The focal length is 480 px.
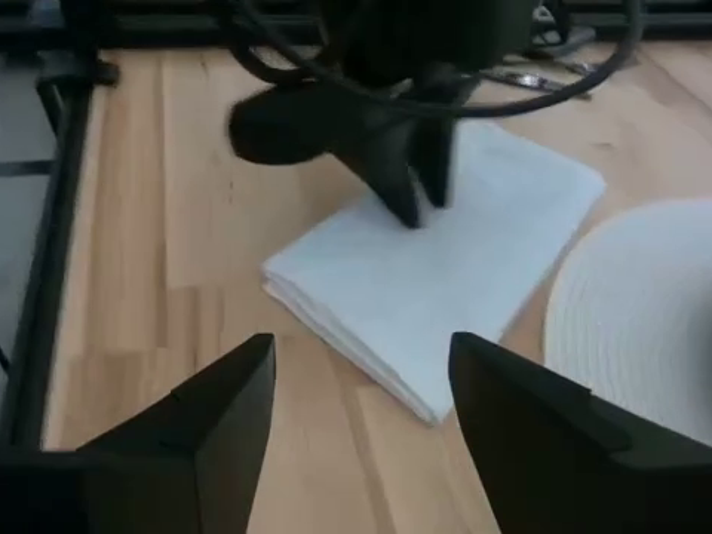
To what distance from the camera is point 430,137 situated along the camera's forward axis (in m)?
0.294

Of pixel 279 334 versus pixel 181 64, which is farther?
pixel 181 64

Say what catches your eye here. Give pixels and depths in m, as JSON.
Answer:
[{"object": "napkin", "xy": [433, 297], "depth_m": 0.276}]

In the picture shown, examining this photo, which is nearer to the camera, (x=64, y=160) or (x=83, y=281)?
(x=83, y=281)

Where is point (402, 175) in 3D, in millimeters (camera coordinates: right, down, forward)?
(25, -50, 270)

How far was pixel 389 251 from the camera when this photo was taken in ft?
0.966

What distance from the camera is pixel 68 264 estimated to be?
0.831ft

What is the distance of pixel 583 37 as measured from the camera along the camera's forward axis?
20.37 inches

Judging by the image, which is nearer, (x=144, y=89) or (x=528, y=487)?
(x=528, y=487)

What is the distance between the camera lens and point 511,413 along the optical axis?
81 mm

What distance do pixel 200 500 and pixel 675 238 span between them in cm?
36.9

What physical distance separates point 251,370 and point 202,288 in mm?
187

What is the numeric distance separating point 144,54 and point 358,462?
15.02 inches

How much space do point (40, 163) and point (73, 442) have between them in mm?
1530

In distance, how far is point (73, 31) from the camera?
37.7 cm

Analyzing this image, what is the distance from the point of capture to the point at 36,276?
9.63 inches

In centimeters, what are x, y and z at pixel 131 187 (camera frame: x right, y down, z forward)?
(-14.5, -5.1, 29.8)

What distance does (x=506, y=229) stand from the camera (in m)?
0.322
